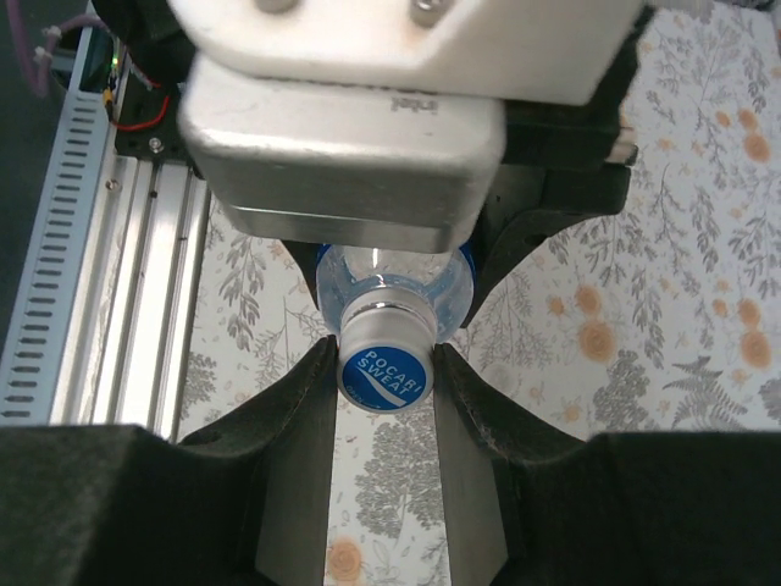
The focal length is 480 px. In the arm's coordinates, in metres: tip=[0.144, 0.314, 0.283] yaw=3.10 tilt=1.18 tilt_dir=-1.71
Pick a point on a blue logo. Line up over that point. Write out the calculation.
Blue logo: at (383, 377)
Spot straight below the gripper: (387, 352)
Error right in the picture ≈ -0.003 m
Error up in the picture ≈ -0.009 m
Picture right, in the arm's axes = (cos(yaw), sin(yaw)) = (cos(3.10), sin(3.10)) = (-0.999, 0.042)
Picture up, in the arm's axes = (-sin(yaw), cos(yaw)) = (-0.042, -0.999)
Move = error right * picture right + error up * picture up = -0.003 * (-0.999, 0.042) + (-0.009) * (-0.042, -0.999) = (0.003, 0.009) m
New position = tip + move = (0.144, 0.314) + (0.003, 0.009) = (0.147, 0.323) m
Distance to move = sqrt(0.003^2 + 0.009^2) = 0.009 m
Lined up already (within 0.02 m)? 0.009 < 0.02, so yes
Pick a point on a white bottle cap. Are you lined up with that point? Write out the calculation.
White bottle cap: at (388, 324)
Spot straight below the gripper: (387, 352)
Error right in the picture ≈ -0.002 m
Error up in the picture ≈ 0.006 m
Picture right, in the arm's axes = (cos(yaw), sin(yaw)) = (cos(3.10), sin(3.10)) = (-0.999, 0.042)
Picture up, in the arm's axes = (-sin(yaw), cos(yaw)) = (-0.042, -0.999)
Move = error right * picture right + error up * picture up = -0.002 * (-0.999, 0.042) + 0.006 * (-0.042, -0.999) = (0.002, -0.006) m
New position = tip + move = (0.144, 0.314) + (0.002, -0.006) = (0.146, 0.308) m
Distance to move = sqrt(0.002^2 + (-0.006)^2) = 0.006 m
Lined up (within 0.02 m)? 0.006 < 0.02, so yes
